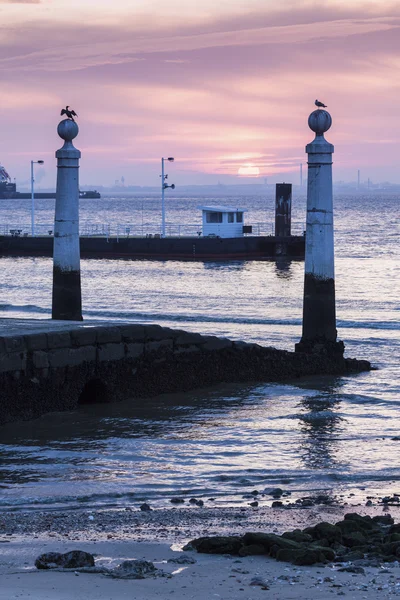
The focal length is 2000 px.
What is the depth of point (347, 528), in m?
16.203
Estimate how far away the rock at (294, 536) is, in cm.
1557.0
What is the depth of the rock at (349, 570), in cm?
1378.9
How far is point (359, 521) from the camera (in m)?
16.922
